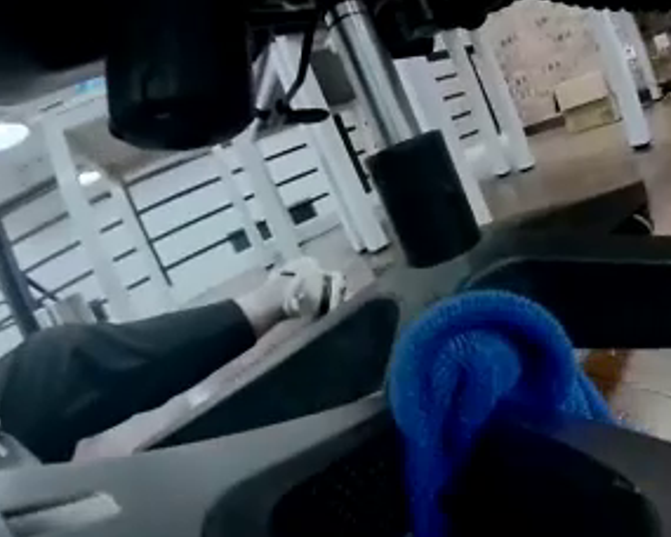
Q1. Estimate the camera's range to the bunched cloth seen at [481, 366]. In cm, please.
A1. 8.2 centimetres

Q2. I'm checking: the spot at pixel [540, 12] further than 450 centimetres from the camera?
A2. nope

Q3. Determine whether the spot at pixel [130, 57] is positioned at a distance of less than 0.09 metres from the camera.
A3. nope

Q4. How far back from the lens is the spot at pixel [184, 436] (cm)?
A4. 27.0 centimetres

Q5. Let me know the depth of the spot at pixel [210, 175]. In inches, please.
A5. 87.8 inches

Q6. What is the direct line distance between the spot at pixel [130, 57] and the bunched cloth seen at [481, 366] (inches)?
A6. 6.7 inches

